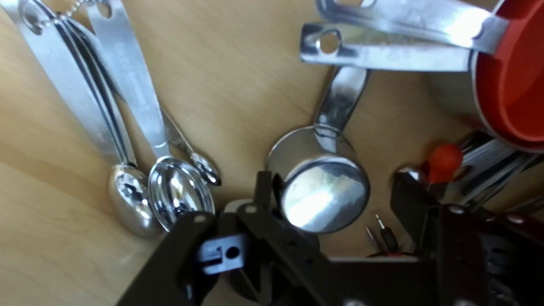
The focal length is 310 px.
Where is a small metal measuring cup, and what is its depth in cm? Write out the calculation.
Pixel: (321, 191)
Opposite edges: (270, 150), (354, 150)
Size in pixels = 354 − 270 = 84 px
Actual size ≈ 4.5 cm
Distance from the camera = focal length × actual size / size in pixels = 310 × 4.5 / 84 = 16.6 cm
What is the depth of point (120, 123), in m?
0.157
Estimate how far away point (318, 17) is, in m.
0.152
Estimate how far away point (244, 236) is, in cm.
11.3
